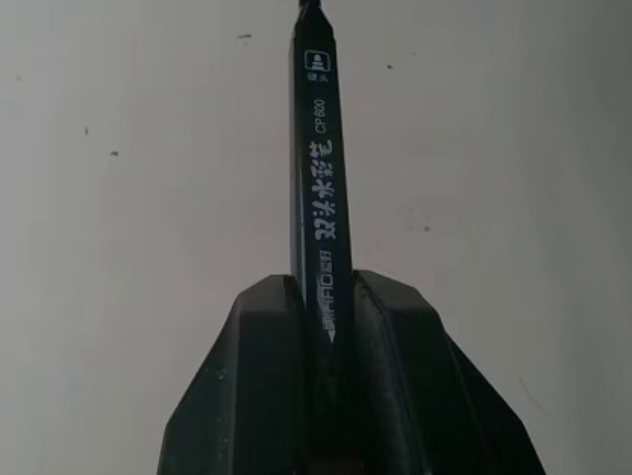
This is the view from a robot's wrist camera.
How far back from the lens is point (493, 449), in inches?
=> 2.5 in
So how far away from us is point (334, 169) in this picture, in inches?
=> 3.9 in
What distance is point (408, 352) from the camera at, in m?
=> 0.071 m
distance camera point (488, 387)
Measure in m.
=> 0.070 m
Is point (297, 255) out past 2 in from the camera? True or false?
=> true
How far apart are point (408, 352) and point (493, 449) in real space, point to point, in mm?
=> 14 mm
